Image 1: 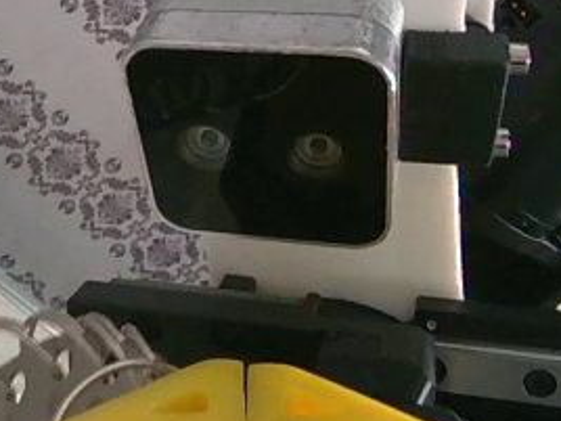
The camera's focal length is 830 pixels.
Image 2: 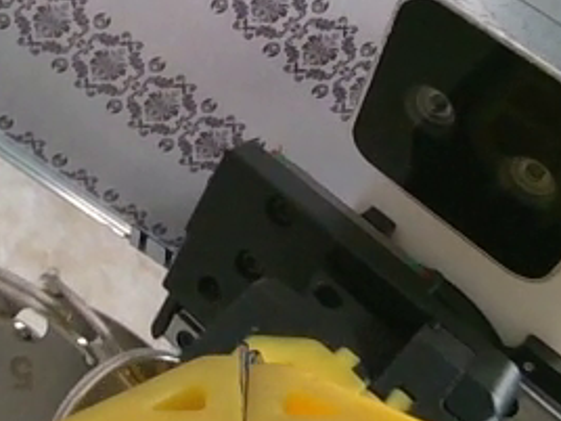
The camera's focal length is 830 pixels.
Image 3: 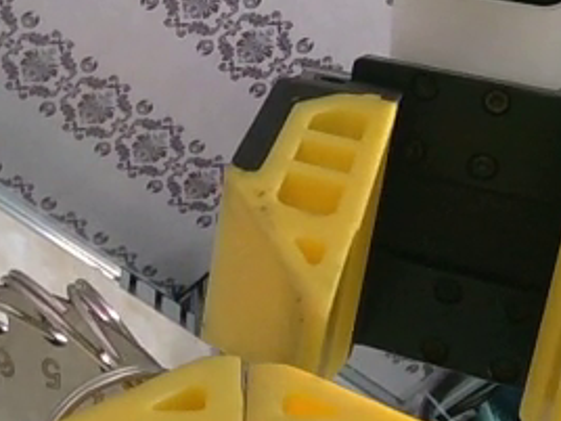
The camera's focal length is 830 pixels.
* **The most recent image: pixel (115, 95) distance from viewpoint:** 68 centimeters.
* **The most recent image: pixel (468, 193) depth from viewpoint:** 19 centimeters.
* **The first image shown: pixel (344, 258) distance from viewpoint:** 18 centimeters.
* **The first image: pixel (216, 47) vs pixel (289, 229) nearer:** Pixel (216, 47).
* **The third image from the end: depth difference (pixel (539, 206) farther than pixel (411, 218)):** 6 centimeters.
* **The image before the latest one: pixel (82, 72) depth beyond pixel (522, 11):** 56 centimeters.
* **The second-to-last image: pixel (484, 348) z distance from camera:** 16 centimeters.
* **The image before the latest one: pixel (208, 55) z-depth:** 68 centimeters.
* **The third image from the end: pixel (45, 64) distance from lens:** 64 centimeters.
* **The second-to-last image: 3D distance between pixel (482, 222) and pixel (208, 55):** 56 centimeters.
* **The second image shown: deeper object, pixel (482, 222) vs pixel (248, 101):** Pixel (248, 101).
